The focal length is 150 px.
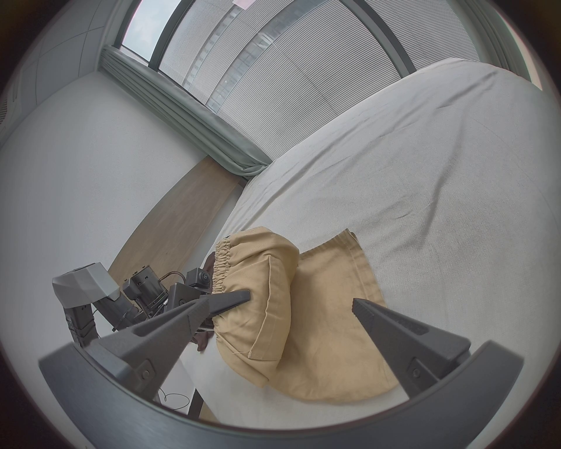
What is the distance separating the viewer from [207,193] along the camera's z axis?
1.153m

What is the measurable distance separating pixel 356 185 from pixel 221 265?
33.6 centimetres

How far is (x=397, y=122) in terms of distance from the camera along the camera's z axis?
34.2cm

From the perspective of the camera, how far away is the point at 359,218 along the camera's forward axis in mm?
276

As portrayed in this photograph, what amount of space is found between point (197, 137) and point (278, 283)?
145.1cm

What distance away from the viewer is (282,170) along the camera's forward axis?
2.842 feet

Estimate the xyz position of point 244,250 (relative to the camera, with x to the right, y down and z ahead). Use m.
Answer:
(-0.046, 0.032, 0.192)

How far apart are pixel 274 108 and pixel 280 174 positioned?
24.66 inches

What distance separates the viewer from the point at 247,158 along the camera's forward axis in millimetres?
1275

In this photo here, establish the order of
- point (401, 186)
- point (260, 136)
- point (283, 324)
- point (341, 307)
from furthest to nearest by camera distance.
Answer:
point (260, 136)
point (401, 186)
point (341, 307)
point (283, 324)

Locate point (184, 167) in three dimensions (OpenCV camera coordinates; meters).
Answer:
(-0.801, -0.486, 1.100)

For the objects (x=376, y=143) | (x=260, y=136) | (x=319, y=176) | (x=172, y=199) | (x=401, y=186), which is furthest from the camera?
(x=260, y=136)

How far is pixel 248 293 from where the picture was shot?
15.8cm

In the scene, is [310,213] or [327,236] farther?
[310,213]

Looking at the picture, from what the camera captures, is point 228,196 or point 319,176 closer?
point 319,176

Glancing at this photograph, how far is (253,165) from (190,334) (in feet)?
4.621

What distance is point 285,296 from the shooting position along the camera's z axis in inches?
6.87

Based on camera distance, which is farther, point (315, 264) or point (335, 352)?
point (315, 264)

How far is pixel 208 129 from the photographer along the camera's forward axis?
108.2 cm

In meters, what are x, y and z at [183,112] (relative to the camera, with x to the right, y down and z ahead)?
(-0.819, -0.952, 0.961)

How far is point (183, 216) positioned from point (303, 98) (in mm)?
1220

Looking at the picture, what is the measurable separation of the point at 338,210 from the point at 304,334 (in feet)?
0.856

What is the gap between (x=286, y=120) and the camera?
3.482 ft
